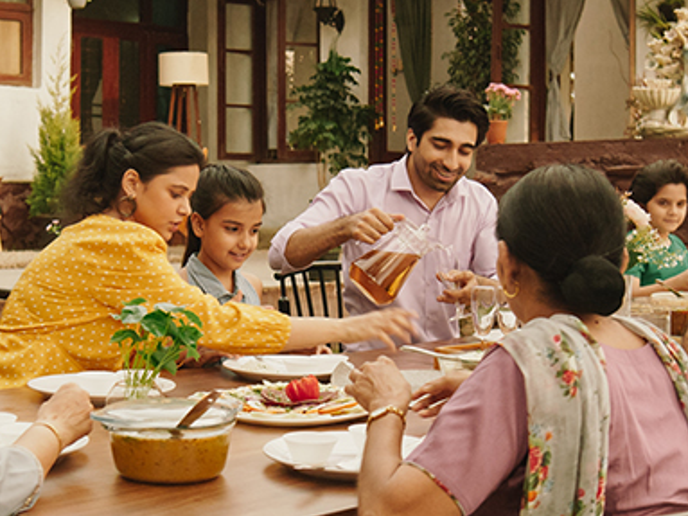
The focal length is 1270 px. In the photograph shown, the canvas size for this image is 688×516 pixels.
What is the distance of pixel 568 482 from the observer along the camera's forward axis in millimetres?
1522

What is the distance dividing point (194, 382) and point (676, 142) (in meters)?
6.47

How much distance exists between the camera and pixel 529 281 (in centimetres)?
173

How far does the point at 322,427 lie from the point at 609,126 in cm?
969

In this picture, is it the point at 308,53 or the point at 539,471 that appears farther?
the point at 308,53

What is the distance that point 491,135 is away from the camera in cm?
1040

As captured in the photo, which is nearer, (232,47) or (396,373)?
(396,373)

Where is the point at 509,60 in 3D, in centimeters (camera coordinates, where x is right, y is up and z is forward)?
(137, 165, 1093)

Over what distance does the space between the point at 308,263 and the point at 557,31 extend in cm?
734

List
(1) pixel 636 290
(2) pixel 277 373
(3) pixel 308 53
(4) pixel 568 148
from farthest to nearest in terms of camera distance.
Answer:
(3) pixel 308 53 → (4) pixel 568 148 → (1) pixel 636 290 → (2) pixel 277 373

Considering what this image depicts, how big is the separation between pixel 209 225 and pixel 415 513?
190 centimetres

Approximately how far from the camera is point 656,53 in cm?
910

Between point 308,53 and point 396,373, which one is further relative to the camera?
point 308,53

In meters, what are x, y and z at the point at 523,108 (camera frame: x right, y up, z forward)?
(1.49, 1.24, 10.89)

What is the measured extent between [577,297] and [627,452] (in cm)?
21

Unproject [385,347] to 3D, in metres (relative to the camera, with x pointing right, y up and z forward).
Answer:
(0.11, -0.24, 3.36)

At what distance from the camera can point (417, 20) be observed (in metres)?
12.5

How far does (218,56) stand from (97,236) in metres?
10.4

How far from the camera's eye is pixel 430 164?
3925mm

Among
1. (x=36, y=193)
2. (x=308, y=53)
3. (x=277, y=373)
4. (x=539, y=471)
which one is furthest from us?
(x=308, y=53)

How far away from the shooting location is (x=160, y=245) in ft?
8.96

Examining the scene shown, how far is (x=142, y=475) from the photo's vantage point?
1760 mm

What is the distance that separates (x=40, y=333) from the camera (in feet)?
8.85
